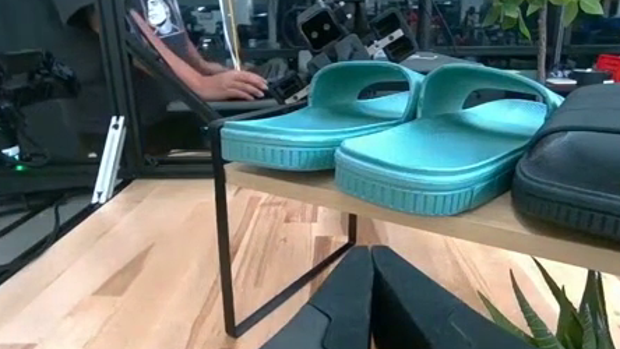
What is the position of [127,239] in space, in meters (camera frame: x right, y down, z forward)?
(-0.226, 0.081, 0.573)

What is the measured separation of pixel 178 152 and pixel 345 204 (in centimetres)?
65.7

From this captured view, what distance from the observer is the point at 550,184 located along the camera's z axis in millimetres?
208

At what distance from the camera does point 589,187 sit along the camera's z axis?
0.20 m

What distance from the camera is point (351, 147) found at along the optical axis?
25.6 cm

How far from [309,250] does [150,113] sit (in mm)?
432

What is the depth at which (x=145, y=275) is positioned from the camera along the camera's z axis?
1.602 ft

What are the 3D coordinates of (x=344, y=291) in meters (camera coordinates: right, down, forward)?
(0.006, 0.020, 0.078)

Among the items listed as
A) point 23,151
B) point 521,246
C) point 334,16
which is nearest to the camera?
point 521,246

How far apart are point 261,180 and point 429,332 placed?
0.25 m

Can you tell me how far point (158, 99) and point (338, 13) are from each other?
380mm

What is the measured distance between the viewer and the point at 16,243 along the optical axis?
22.42 inches

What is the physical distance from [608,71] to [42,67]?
2637 mm

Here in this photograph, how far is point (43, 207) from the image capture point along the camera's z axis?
69.3 cm

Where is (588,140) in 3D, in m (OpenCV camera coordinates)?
(0.144, -0.018, 0.226)

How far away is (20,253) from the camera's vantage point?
21.41 inches

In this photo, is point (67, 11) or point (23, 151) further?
point (23, 151)

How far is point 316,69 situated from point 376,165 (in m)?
0.38

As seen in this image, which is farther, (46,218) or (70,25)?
(70,25)

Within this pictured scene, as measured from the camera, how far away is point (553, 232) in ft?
0.70

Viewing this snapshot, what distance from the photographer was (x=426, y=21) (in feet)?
5.20

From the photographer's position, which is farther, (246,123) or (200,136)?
(200,136)

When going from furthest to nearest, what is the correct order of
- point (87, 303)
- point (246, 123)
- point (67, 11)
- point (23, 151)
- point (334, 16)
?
point (23, 151) > point (67, 11) > point (334, 16) > point (87, 303) > point (246, 123)
